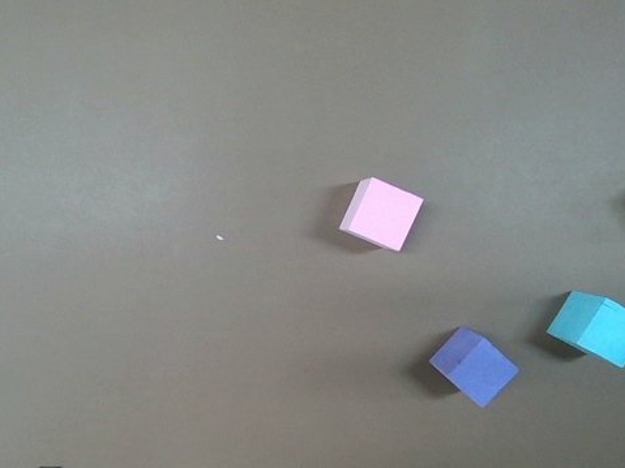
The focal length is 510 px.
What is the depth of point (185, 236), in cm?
60.3
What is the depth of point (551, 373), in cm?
62.1
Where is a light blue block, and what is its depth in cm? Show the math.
Pixel: (600, 327)
Endpoints: (587, 352), (613, 300)
Size in pixels = sqrt((613 - 587)^2 + (352 - 300)^2) = 58 px
Physical size ≈ 6.3 cm
Distance from the camera = focal length * physical size / size in pixels = 510 * 6.3 / 58 = 55.4 cm
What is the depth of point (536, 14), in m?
0.559
